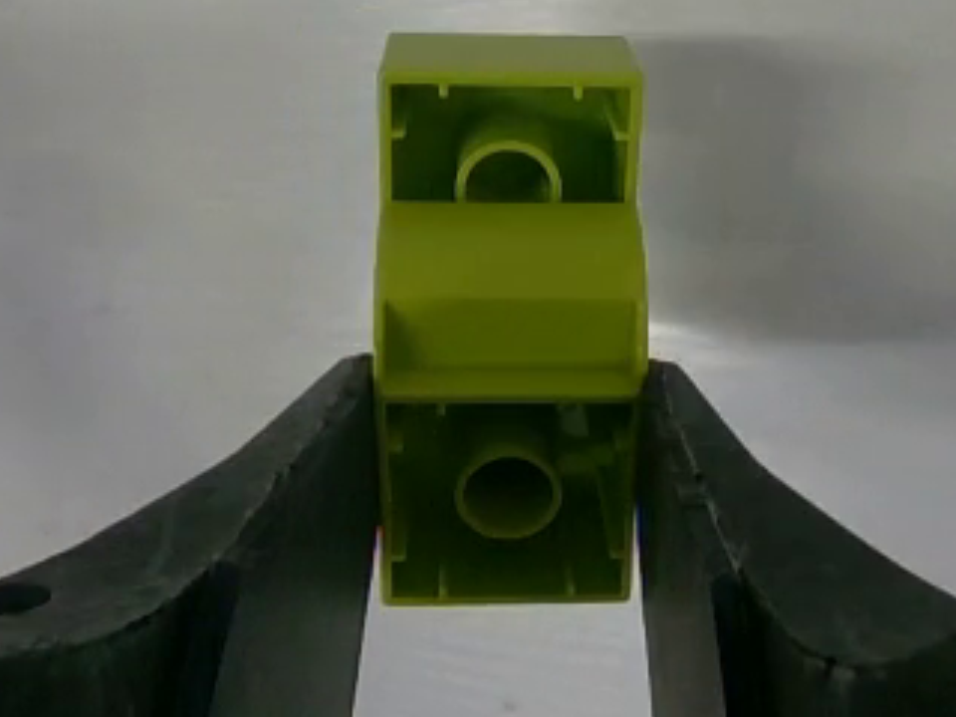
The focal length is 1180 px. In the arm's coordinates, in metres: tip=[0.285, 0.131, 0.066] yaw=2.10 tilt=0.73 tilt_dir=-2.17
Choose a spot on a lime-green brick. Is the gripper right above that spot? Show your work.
Lime-green brick: at (509, 312)
Where the gripper would land: (509, 389)
Error right in the picture ≈ 0.005 m
Error up in the picture ≈ 0.014 m
Picture right, in the arm's axes = (cos(yaw), sin(yaw)) = (cos(2.10), sin(2.10)) = (-0.505, 0.863)
Picture up, in the arm's axes = (-sin(yaw), cos(yaw)) = (-0.863, -0.505)
Move = error right * picture right + error up * picture up = 0.005 * (-0.505, 0.863) + 0.014 * (-0.863, -0.505) = (-0.015, -0.003) m
Goal = tip + move = (0.285, 0.131) + (-0.015, -0.003) = (0.270, 0.128) m
Length of the move = sqrt((-0.015)^2 + (-0.003)^2) = 0.015 m
Lined up (within 0.02 m)? 0.015 < 0.02, so yes
